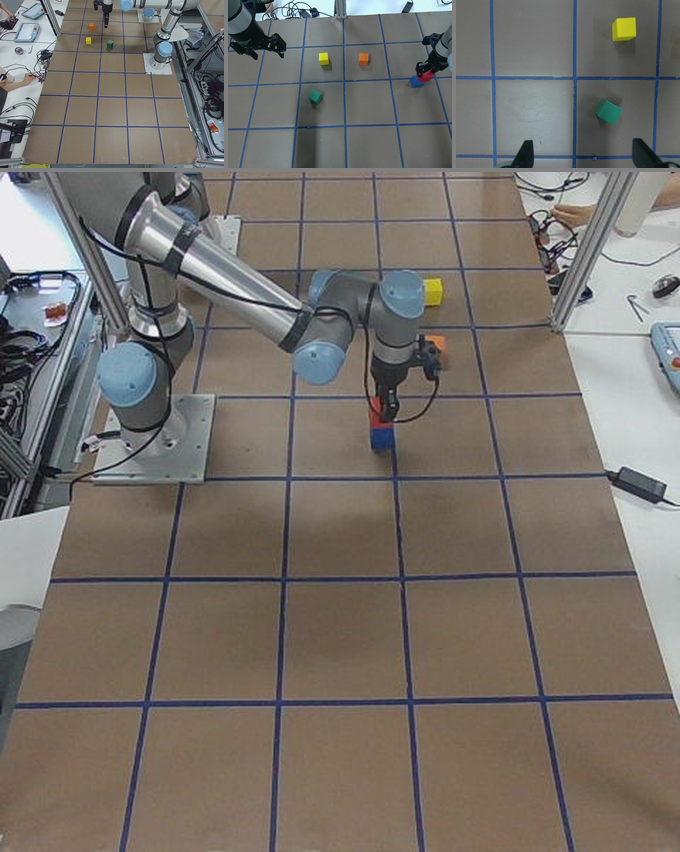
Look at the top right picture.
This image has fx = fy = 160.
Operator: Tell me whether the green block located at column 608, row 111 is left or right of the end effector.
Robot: Should be right.
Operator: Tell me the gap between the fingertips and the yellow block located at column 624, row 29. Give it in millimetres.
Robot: I estimate 351 millimetres.
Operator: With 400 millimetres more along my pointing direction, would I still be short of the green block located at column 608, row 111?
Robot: no
